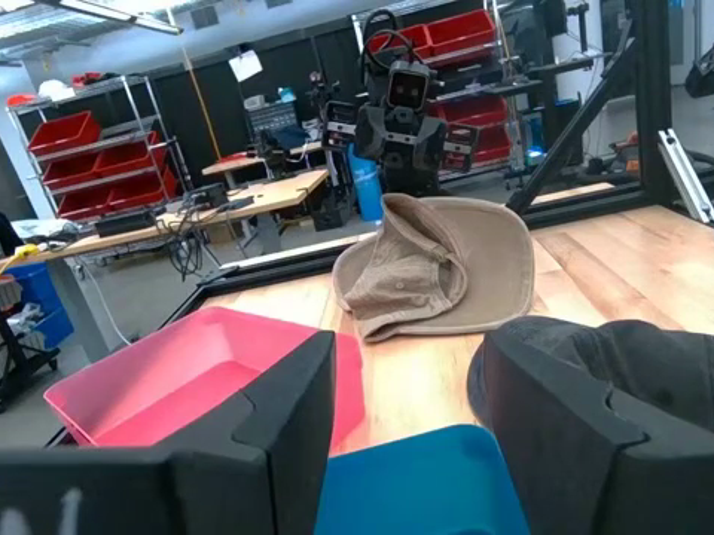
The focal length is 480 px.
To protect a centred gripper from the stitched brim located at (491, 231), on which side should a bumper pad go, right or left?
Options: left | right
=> right
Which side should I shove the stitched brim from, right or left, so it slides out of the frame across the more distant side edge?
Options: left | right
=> right
